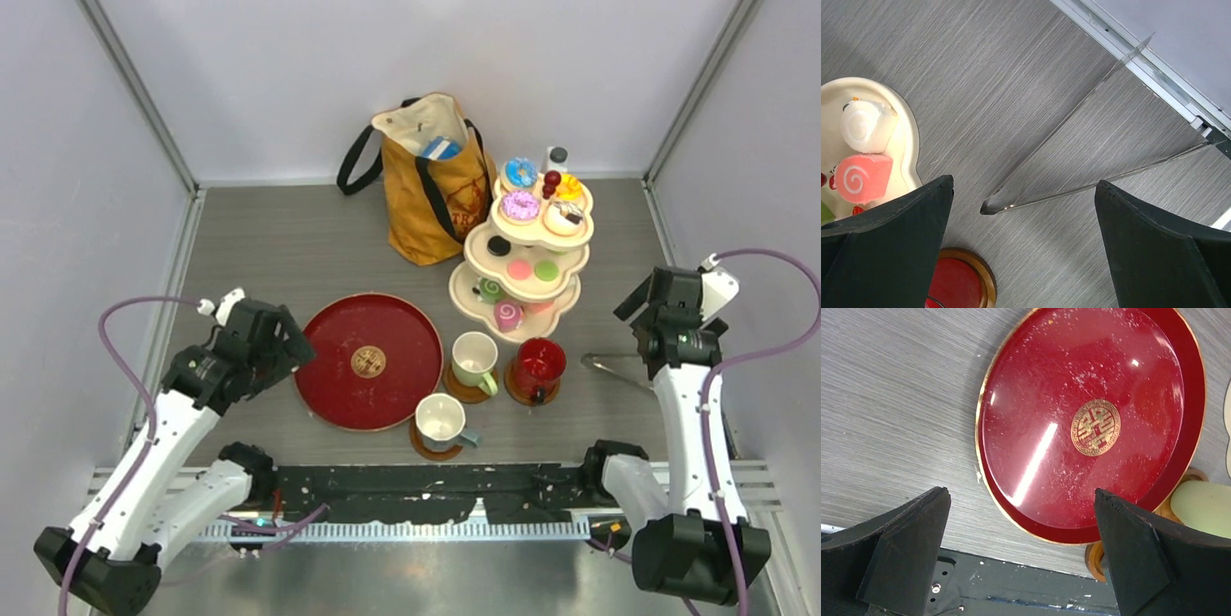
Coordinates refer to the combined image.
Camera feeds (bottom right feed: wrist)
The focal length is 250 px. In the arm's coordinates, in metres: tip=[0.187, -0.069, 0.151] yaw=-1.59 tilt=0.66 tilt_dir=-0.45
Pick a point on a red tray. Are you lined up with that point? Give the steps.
Red tray: at (1014, 384)
Where the gripper would land if it went straight down: (984, 448)
Error right in the image ≈ 0.036 m
Error up in the image ≈ 0.065 m
Image right, in the arm's axes = (cos(yaw), sin(yaw)) = (cos(-1.59), sin(-1.59)) = (-0.019, -1.000)
Image up, in the arm's axes = (-sin(yaw), cos(yaw)) = (1.000, -0.019)
Move = error right × image right + error up × image up = 0.036 × (-0.019, -1.000) + 0.065 × (1.000, -0.019) = (0.064, -0.037) m
Target = tip + move = (0.187, -0.069) + (0.064, -0.037) = (0.251, -0.106) m
Length of the move = √(0.064² + (-0.037)²) = 0.074 m
Lined up (within 0.02 m)? 0.074 ≥ 0.02, so no
